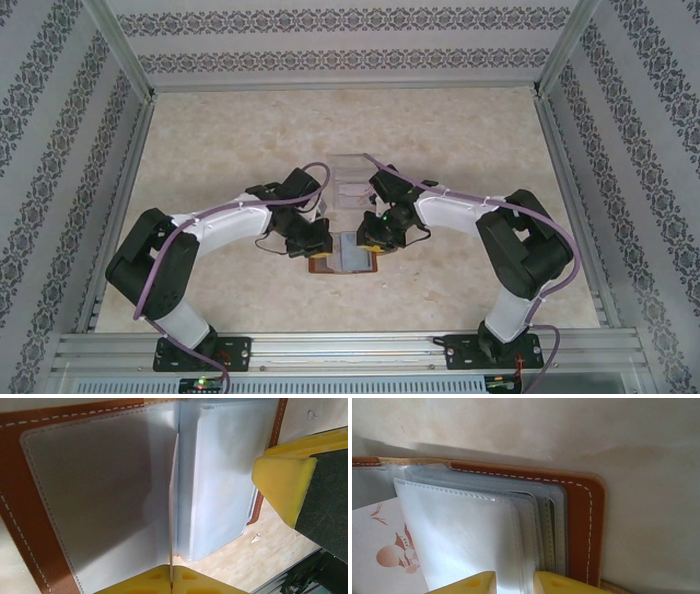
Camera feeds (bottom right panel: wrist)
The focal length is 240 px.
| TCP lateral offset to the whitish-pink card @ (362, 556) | 7 centimeters left |
